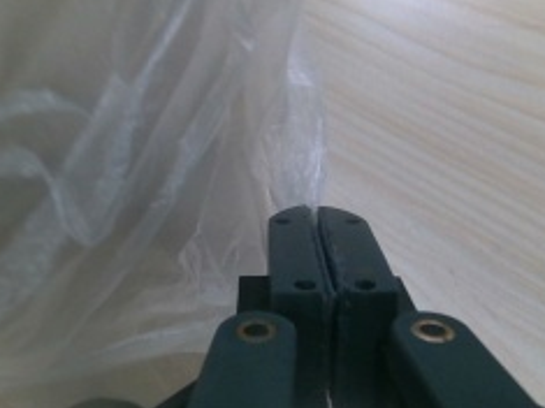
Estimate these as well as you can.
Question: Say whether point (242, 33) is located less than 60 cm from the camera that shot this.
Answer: yes

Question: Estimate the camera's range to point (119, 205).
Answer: Around 21.7 cm.

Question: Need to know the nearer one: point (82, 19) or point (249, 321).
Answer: That would be point (249, 321).

